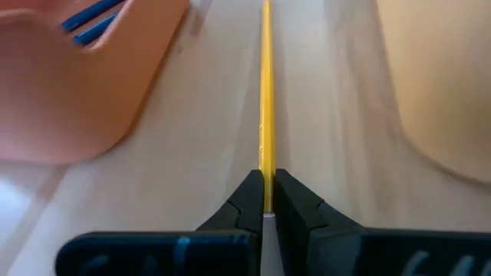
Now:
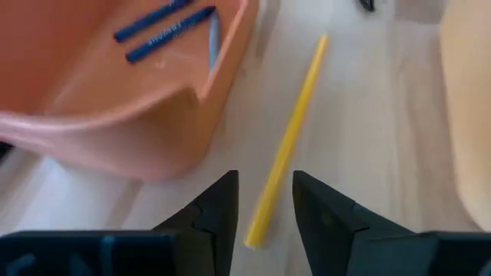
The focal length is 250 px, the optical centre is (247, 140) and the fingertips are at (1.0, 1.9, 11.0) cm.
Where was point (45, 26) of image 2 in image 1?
out of view
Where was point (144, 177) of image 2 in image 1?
[63, 159]
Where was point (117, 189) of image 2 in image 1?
[38, 179]
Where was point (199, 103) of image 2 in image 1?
[90, 52]
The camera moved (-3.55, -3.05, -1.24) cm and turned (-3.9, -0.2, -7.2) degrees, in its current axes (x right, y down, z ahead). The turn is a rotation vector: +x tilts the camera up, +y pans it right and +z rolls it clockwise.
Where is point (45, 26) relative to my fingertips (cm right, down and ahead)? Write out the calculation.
Same point in image 1: out of view, so can't triangulate
Estimated depth ≈ 16.5 cm
Right of the camera ≈ -13.5 cm
Down from the camera ≈ -7.6 cm
From the fingertips = (right, down, depth) − fingertips = (-13.5, -7.6, 16.5) − (1.0, 1.9, 11.0) = (-14.5, -9.5, 5.5) cm
Would the fingertips close on that exact spot? no
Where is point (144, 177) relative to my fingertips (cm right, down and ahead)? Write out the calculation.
Same point in image 1: (63, 159)
Lens distortion: small
With the camera's turn undone = (63, 159) rotated by (3.9, 0.2, 7.2) degrees = (64, 119)
Parallax in x = 64 − 144 = -80 px
Pixels from centre = 64 − 247 = -183 px
Depth = (focal length × move right − pixels from centre × move ahead) / parallax = (250 × (-3.55) − (-183) × (-1.24)) / (-80) = (-887.5 − 226.92) / (-80) = -1114.42 / (-80) = 13.9 cm
Right of the camera = (x − centre x) × depth / focal length = (144 − 247) × 13.9 / 250 = -5.7 cm
Down from the camera = (y − centre y) × depth / focal length = (177 − 140) × 13.9 / 250 = 2.1 cm
From the fingertips = (right, down, depth) − fingertips = (-5.7, 2.1, 13.9) − (1.0, 1.9, 11.0) = (-6.7, 0.2, 2.9) cm
Would the fingertips close on that exact spot? no
